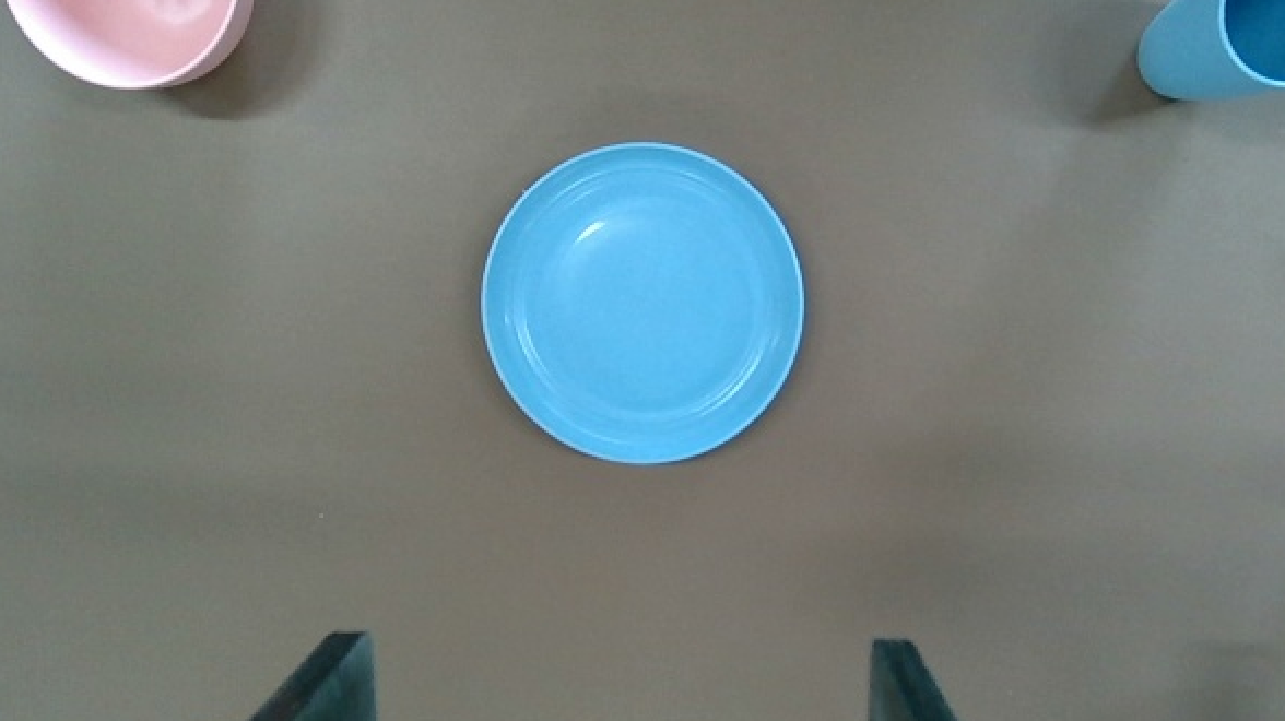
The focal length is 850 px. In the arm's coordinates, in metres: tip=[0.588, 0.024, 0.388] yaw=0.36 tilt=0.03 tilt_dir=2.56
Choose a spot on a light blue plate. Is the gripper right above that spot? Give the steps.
Light blue plate: pixel (641, 302)
Where the gripper would land: (672, 386)
Gap right in the image ~ -0.019 m
Gap up in the image ~ 0.055 m
Image right, in the arm's axes = (cos(yaw), sin(yaw)) = (cos(0.36), sin(0.36)) = (0.936, 0.352)
Image up, in the arm's axes = (-sin(yaw), cos(yaw)) = (-0.352, 0.936)
Move = gap right * image right + gap up * image up = -0.019 * (0.936, 0.352) + 0.055 * (-0.352, 0.936) = (-0.037, 0.045) m
Target = tip + move = (0.588, 0.024) + (-0.037, 0.045) = (0.551, 0.069) m
Distance to move = sqrt((-0.037)**2 + 0.045**2) = 0.058 m
Lined up (within 0.02 m)? 0.058 >= 0.02, so no
